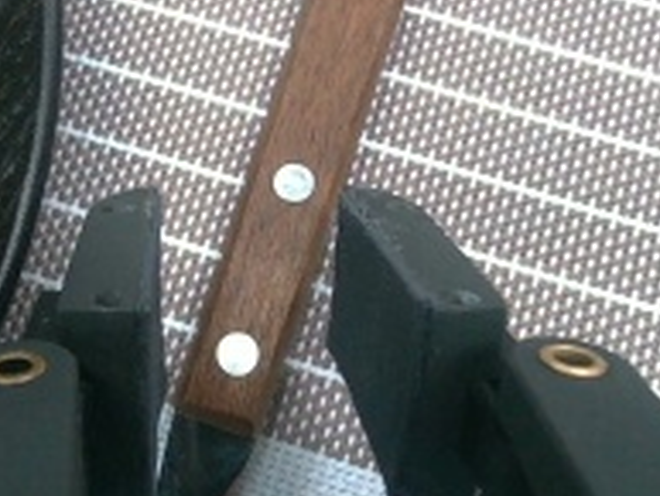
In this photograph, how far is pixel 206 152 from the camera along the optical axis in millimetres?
123

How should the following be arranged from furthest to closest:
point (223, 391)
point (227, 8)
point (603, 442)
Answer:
point (227, 8), point (223, 391), point (603, 442)

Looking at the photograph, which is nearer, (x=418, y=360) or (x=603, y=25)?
(x=418, y=360)

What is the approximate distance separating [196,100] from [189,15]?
16mm

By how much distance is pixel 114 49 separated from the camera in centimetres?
12.5

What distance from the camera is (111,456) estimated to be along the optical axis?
0.072 meters

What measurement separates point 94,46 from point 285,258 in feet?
0.170

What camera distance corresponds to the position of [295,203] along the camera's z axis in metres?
0.114

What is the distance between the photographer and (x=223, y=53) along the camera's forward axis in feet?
0.419

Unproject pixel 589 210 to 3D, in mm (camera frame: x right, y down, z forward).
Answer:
(41, -6, 129)

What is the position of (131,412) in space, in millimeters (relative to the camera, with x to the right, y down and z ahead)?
(-20, 16, 72)

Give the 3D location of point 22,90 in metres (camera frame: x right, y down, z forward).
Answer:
(-0.042, -0.022, 0.097)

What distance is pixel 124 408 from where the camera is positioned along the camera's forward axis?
0.072 meters

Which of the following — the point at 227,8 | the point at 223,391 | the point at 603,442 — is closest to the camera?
the point at 603,442

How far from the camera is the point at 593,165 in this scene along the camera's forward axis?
0.431ft

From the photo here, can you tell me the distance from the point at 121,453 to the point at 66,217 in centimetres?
5.7

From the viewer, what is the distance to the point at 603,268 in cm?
12.8

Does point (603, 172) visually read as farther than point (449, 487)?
Yes

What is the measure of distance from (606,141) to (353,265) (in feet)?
0.214

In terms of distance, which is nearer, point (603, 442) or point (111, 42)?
point (603, 442)

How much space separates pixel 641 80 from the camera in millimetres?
136

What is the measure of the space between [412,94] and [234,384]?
0.191 ft

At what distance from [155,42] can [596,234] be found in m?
0.080
